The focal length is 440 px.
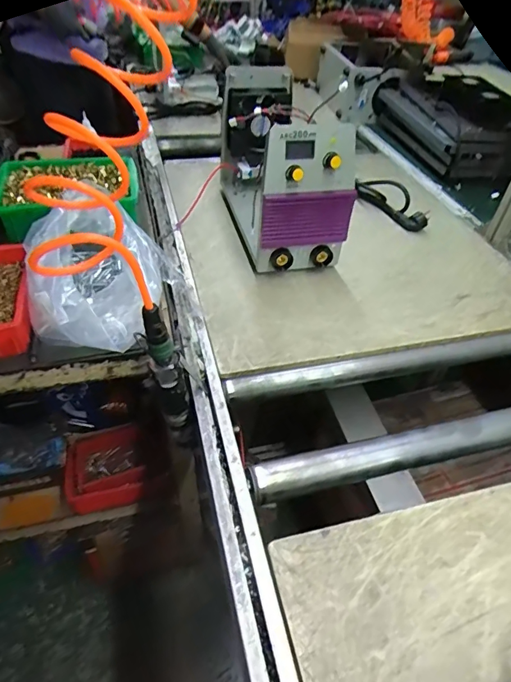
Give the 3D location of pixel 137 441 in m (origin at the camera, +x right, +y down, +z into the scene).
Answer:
(-0.240, 0.205, 0.905)

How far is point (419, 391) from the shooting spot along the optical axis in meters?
1.208

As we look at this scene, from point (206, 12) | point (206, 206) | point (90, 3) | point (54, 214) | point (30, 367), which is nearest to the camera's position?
point (30, 367)

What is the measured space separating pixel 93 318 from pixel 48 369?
3.55 inches

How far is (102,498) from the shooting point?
0.836 metres

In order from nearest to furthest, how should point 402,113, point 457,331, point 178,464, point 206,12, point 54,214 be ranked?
point 54,214 < point 457,331 < point 178,464 < point 402,113 < point 206,12

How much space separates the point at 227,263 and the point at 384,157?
0.716m

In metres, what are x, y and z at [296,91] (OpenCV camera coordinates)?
(0.151, -0.925, 1.643)

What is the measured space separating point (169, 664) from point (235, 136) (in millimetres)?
1166

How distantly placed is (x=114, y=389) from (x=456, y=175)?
94.9 cm

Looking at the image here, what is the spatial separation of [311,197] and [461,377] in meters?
0.787

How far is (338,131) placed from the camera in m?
0.653

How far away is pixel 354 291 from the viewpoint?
77.1 centimetres

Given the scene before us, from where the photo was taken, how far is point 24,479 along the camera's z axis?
2.831ft

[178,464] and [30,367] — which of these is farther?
[178,464]

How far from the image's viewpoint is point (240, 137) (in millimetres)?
907

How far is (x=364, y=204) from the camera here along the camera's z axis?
3.155ft

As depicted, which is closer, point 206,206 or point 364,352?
point 364,352

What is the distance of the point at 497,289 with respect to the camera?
31.25 inches

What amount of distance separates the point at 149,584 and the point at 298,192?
3.225 feet

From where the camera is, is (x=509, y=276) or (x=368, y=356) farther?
(x=509, y=276)

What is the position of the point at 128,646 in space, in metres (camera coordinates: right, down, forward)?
(-0.293, 0.707, 1.024)

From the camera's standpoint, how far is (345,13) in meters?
2.110
